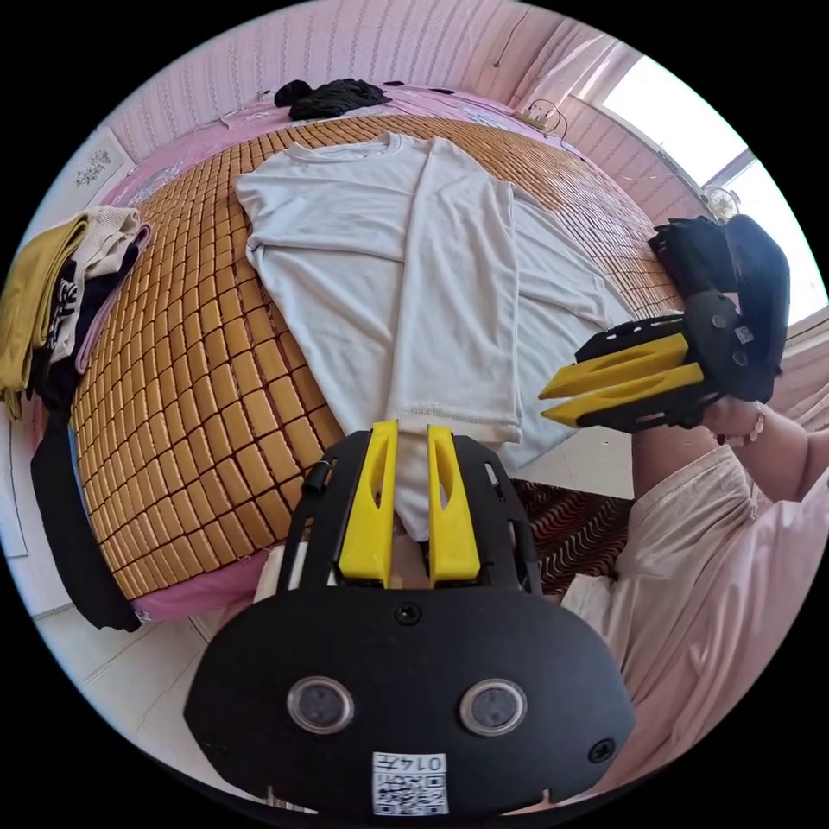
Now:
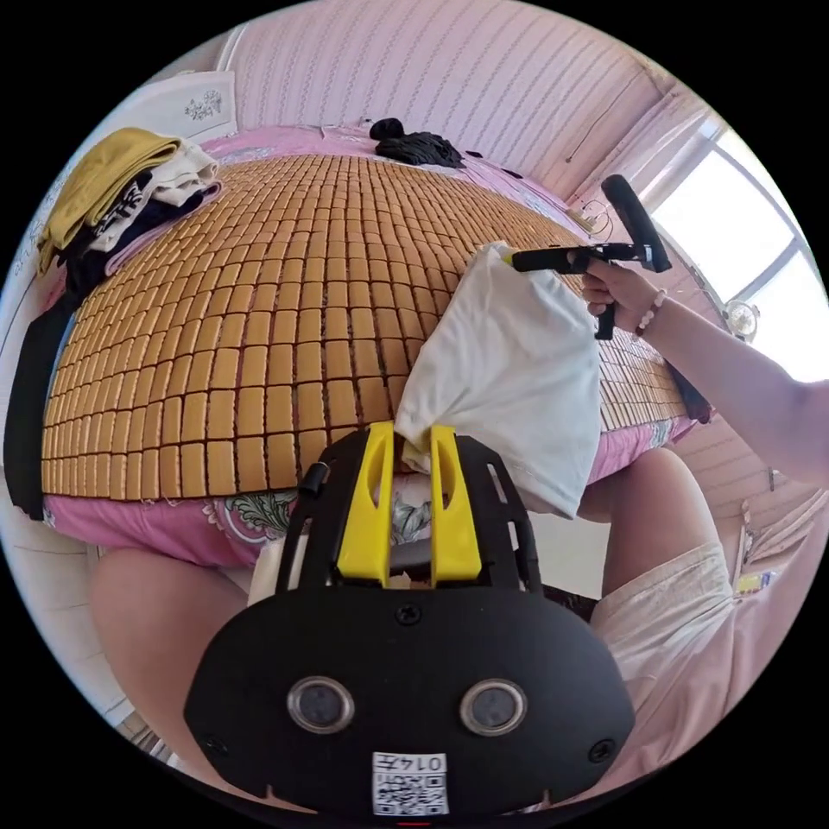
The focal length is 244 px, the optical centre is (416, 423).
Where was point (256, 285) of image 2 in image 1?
[244, 315]
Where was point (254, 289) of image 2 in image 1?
[244, 321]
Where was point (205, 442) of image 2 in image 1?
[276, 486]
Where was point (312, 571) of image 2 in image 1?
on the gripper
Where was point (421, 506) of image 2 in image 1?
hidden
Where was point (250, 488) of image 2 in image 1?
hidden
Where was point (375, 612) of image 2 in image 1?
on the gripper
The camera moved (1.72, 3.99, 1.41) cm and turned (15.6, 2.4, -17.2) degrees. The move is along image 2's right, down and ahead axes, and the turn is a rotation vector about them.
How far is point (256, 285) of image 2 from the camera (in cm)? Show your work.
Match in image 1: (244, 315)
Lens distortion: too large to triangulate
Estimated depth ≈ 17.8 cm
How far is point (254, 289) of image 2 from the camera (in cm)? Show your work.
Match in image 1: (244, 321)
Lens distortion: too large to triangulate
Estimated depth ≈ 17.5 cm
